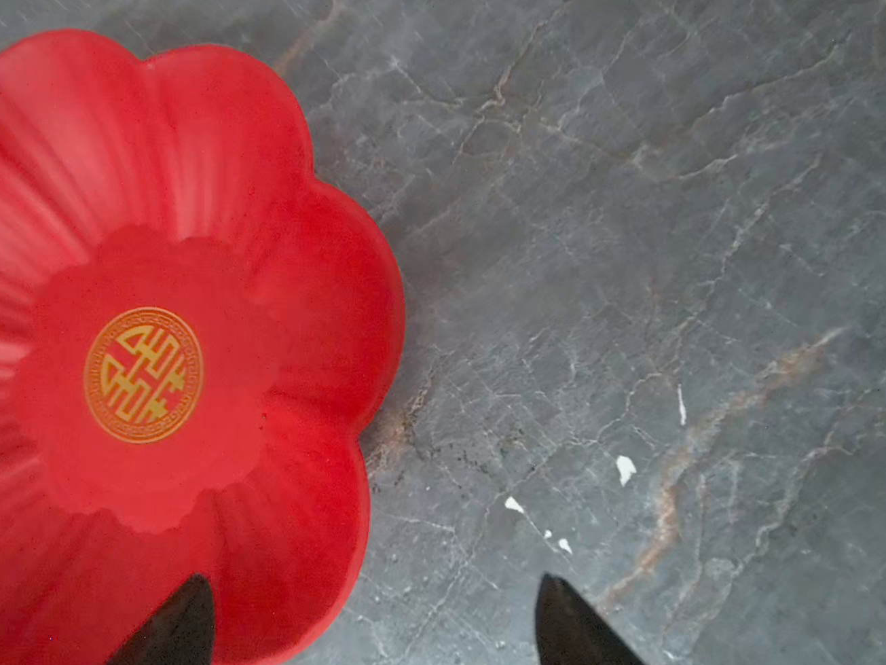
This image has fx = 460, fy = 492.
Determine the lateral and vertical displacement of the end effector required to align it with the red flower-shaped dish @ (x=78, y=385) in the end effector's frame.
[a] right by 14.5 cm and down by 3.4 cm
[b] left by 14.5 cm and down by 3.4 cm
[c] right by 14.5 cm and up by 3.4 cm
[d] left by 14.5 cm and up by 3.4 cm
b
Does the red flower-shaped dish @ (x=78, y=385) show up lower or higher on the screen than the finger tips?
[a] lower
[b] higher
b
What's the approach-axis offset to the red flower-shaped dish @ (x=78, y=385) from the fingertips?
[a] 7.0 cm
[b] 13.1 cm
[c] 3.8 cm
b
